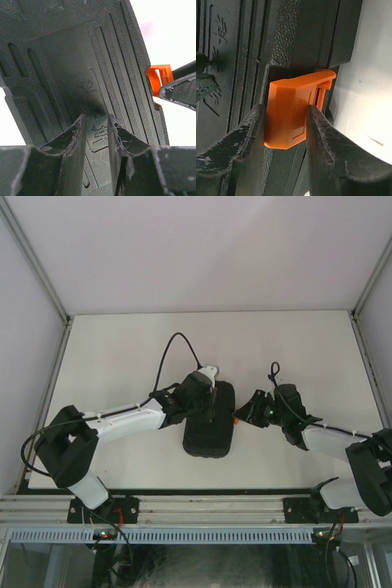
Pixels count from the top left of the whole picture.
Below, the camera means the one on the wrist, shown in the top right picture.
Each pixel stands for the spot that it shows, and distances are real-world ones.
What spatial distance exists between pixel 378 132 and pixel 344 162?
11.4 cm

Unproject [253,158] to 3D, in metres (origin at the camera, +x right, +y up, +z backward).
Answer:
(-0.013, -0.020, -0.091)

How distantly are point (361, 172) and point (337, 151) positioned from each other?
19mm

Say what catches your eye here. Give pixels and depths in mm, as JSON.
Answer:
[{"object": "latch", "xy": [290, 110], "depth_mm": 135}]

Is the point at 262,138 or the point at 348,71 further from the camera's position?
the point at 348,71

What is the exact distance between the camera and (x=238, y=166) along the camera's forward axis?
0.237 feet

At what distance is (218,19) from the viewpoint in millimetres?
187

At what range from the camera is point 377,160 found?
7.8 centimetres

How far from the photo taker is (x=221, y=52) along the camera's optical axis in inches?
7.52

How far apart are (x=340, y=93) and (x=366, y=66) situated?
3.0 centimetres

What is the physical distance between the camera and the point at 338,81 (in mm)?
199

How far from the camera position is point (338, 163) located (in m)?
0.07

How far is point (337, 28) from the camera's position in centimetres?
15.7

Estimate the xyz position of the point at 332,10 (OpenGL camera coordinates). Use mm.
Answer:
(22, 49, -151)

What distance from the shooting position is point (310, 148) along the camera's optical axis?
0.12m

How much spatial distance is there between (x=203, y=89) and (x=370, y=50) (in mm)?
113

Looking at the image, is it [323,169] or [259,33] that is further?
[259,33]

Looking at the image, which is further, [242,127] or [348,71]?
[348,71]
